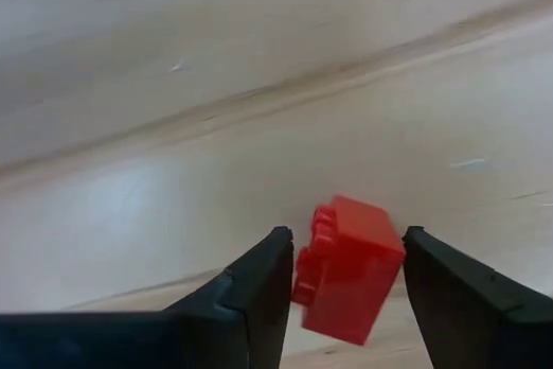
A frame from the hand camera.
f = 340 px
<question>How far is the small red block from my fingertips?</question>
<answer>1.8 centimetres</answer>
